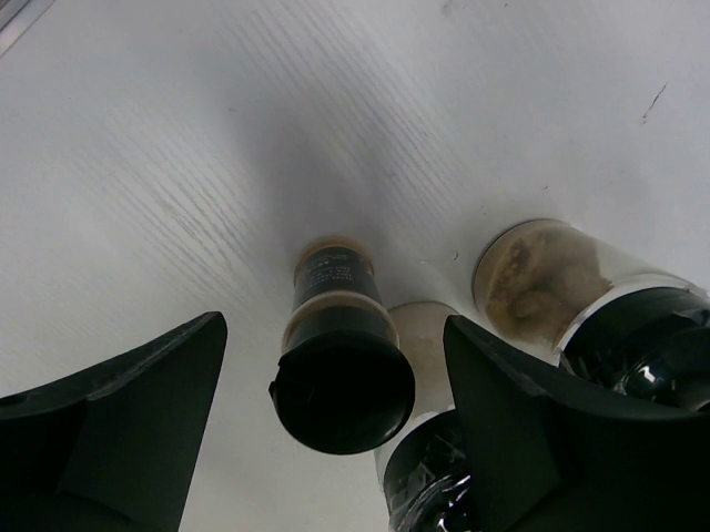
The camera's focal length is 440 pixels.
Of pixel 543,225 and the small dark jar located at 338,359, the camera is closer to the small dark jar located at 338,359.
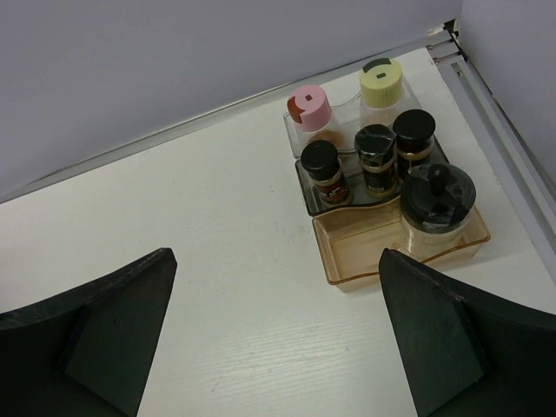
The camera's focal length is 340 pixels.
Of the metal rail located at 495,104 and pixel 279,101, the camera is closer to the metal rail located at 495,104.
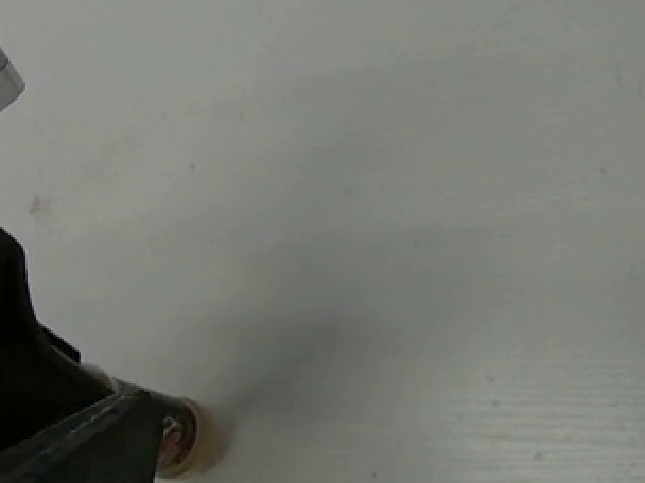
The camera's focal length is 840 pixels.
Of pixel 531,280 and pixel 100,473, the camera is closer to pixel 100,473.
